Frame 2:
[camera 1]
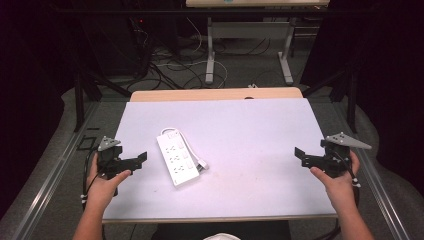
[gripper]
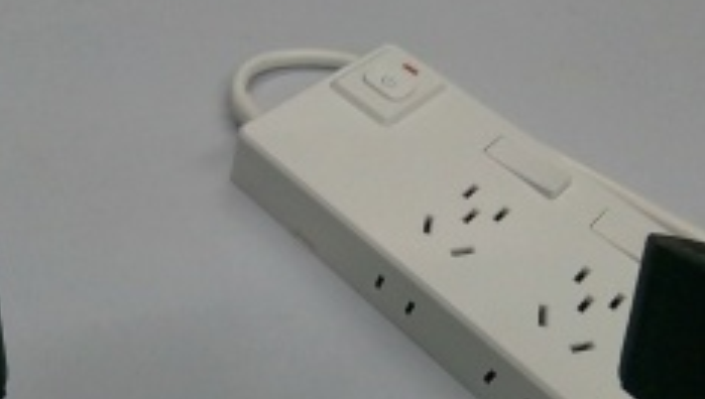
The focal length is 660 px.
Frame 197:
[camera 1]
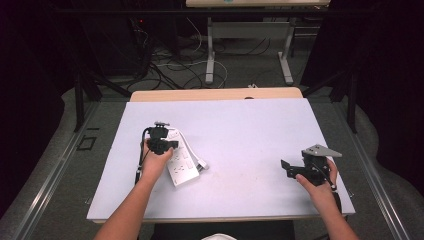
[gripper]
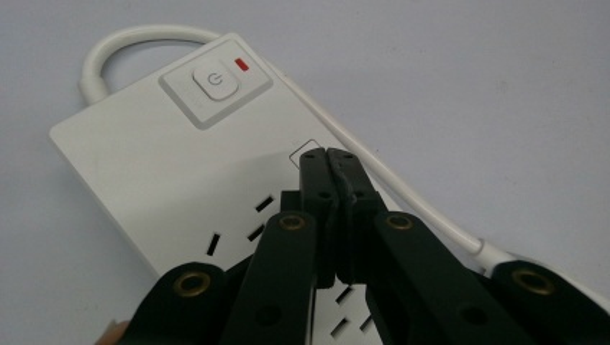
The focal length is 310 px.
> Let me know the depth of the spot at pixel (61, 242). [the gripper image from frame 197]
12.1 cm
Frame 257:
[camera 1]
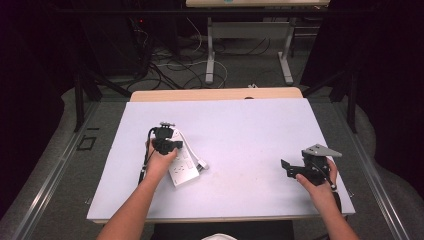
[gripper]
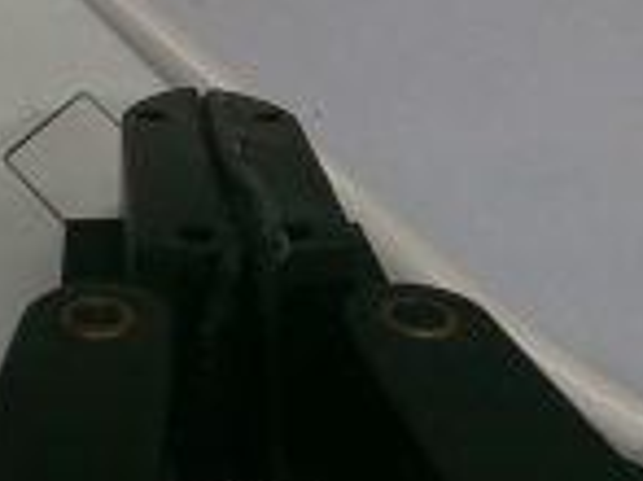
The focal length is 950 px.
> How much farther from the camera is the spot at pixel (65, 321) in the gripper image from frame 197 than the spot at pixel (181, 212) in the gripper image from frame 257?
3.0 cm
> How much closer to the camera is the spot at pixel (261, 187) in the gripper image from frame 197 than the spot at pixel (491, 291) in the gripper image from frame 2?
8.6 cm
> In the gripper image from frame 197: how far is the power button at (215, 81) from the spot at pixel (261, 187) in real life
4.8 cm
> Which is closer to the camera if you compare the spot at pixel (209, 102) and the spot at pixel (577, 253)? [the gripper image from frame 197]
the spot at pixel (209, 102)
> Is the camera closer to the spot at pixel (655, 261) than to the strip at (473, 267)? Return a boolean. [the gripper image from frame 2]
true
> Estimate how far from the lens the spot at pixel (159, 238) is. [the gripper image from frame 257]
8.0 cm
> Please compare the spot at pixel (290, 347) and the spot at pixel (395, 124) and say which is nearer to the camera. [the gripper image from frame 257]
the spot at pixel (290, 347)
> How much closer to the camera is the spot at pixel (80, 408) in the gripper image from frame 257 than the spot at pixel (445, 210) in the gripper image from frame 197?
10.1 cm
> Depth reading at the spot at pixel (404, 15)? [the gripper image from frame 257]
16.8 cm
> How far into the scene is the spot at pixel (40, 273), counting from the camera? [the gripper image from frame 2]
20.3 cm
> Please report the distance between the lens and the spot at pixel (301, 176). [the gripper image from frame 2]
22.0 cm
